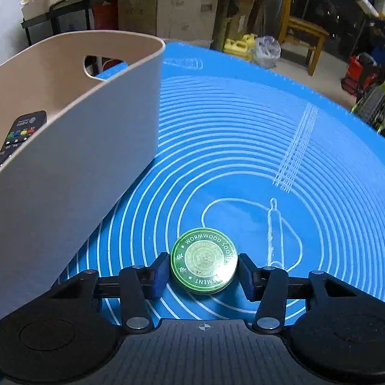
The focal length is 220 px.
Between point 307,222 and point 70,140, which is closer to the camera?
point 70,140

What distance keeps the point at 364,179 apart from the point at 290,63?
73.38 inches

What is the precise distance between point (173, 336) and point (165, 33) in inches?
37.55

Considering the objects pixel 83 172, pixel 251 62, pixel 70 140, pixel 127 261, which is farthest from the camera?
pixel 251 62

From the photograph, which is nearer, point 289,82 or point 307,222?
point 307,222

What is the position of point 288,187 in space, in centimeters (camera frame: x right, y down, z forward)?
(10.0, -0.7, 21.6)

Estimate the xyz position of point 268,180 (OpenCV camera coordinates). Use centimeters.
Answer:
(7.8, -1.3, 21.9)

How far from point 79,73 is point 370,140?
459mm

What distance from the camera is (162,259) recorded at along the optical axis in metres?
0.125

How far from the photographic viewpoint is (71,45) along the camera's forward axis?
0.608ft

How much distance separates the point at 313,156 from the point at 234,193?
0.128 m

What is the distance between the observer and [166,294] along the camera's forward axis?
15.3 cm

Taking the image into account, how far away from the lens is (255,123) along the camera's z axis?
0.889 feet

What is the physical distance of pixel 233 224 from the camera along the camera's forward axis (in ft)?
0.620

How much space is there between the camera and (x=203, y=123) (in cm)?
26.3

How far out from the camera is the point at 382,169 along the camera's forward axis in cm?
25.4

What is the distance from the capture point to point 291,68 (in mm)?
1509
